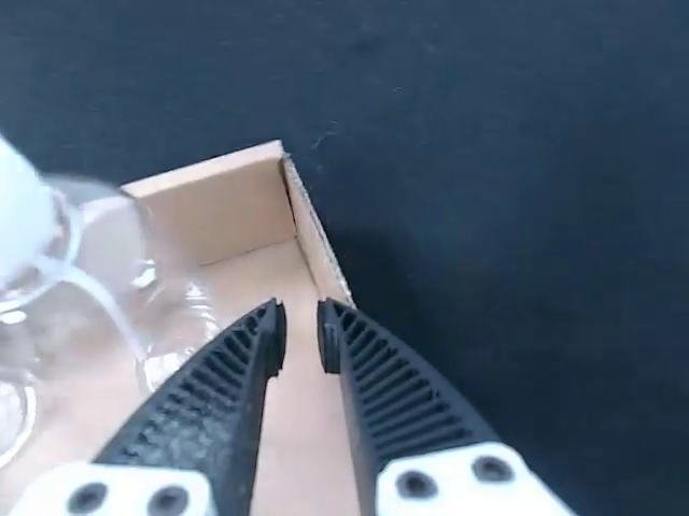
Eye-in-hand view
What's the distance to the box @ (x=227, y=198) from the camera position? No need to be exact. The box @ (x=227, y=198) sits about 6 inches away.
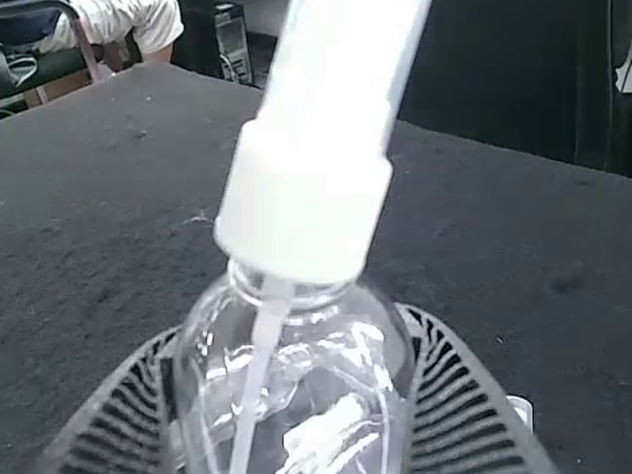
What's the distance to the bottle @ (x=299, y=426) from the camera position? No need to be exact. The bottle @ (x=299, y=426) sits about 4 inches away.
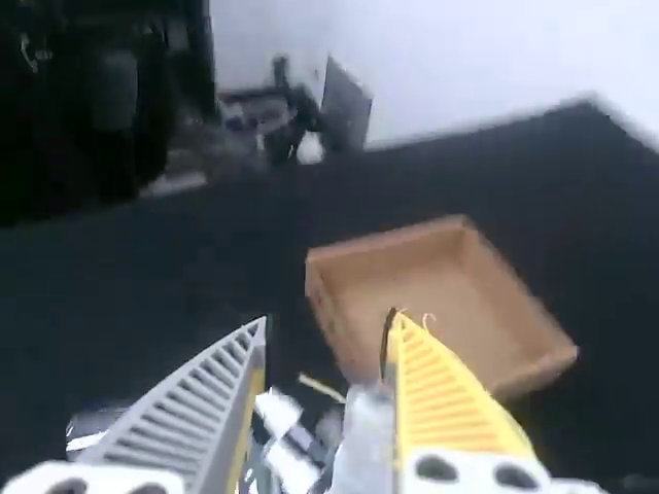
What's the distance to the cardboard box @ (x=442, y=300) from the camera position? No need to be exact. The cardboard box @ (x=442, y=300) sits about 17 inches away.
